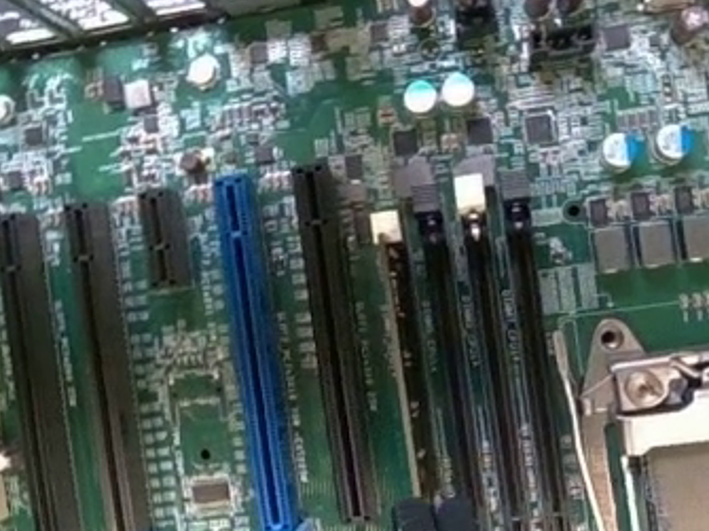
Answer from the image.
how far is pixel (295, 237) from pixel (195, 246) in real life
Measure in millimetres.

27 millimetres.

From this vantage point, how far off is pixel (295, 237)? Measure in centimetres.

21.5 centimetres.

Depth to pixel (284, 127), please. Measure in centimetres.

21.6 centimetres.

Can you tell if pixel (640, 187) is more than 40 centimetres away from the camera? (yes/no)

No.

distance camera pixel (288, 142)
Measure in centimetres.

21.6 centimetres.

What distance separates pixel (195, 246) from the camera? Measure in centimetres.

21.9 centimetres.

